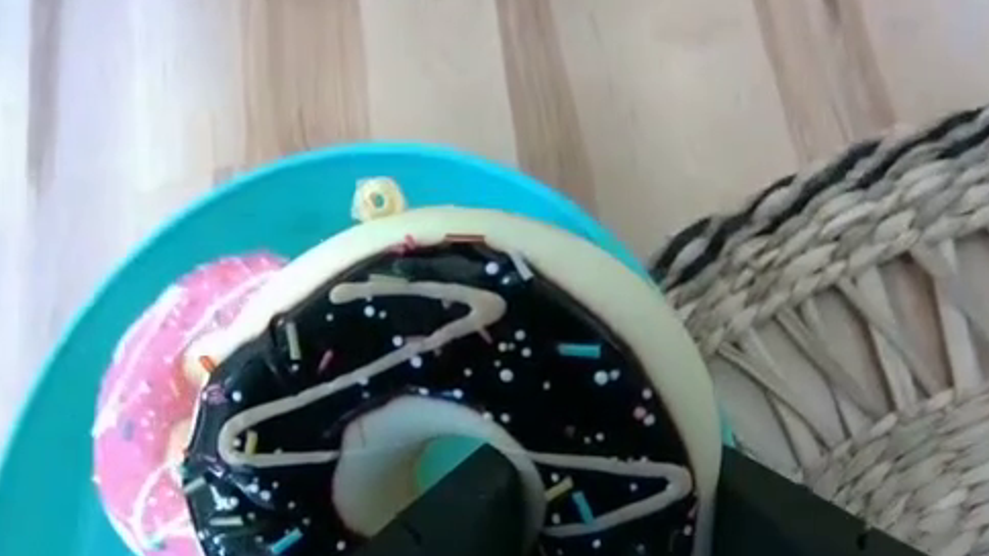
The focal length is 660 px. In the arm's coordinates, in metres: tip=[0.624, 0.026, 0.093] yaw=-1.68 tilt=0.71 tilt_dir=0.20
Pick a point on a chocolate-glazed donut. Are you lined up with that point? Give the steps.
Chocolate-glazed donut: at (450, 368)
Spot straight below the gripper: (618, 468)
Gap right in the image ≈ -0.016 m
Gap up in the image ≈ 0.008 m
Image right, in the arm's axes = (cos(yaw), sin(yaw)) = (cos(-1.68), sin(-1.68)) = (-0.109, -0.994)
Image up, in the arm's axes = (-sin(yaw), cos(yaw)) = (0.994, -0.109)
Move = gap right × image right + gap up × image up = -0.016 × (-0.109, -0.994) + 0.008 × (0.994, -0.109) = (0.010, 0.015) m
Goal = tip + move = (0.624, 0.026) + (0.010, 0.015) = (0.634, 0.041) m
Length of the move = √(0.010² + 0.015²) = 0.018 m
Lined up (within 0.02 m)? 0.018 < 0.02, so yes
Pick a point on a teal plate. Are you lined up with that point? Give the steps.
Teal plate: at (41, 512)
Spot straight below the gripper: (618, 468)
Gap right in the image ≈ -0.170 m
Gap up in the image ≈ -0.001 m
Image right, in the arm's axes = (cos(yaw), sin(yaw)) = (cos(-1.68), sin(-1.68)) = (-0.109, -0.994)
Image up, in the arm's axes = (-sin(yaw), cos(yaw)) = (0.994, -0.109)
Move = gap right × image right + gap up × image up = -0.170 × (-0.109, -0.994) + (-0.001) × (0.994, -0.109) = (0.018, 0.169) m
Goal = tip + move = (0.624, 0.026) + (0.018, 0.169) = (0.642, 0.195) m
Length of the move = √(0.018² + 0.169²) = 0.170 m
Lined up (within 0.02 m)? 0.170 ≥ 0.02, so no
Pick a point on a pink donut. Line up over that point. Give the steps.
Pink donut: at (144, 420)
Spot straight below the gripper: (618, 468)
Gap right in the image ≈ -0.119 m
Gap up in the image ≈ 0.019 m
Image right, in the arm's axes = (cos(yaw), sin(yaw)) = (cos(-1.68), sin(-1.68)) = (-0.109, -0.994)
Image up, in the arm's axes = (-sin(yaw), cos(yaw)) = (0.994, -0.109)
Move = gap right × image right + gap up × image up = -0.119 × (-0.109, -0.994) + 0.019 × (0.994, -0.109) = (0.032, 0.116) m
Goal = tip + move = (0.624, 0.026) + (0.032, 0.116) = (0.656, 0.142) m
Length of the move = √(0.032² + 0.116²) = 0.120 m
Already lined up (within 0.02 m)? 0.120 ≥ 0.02, so no
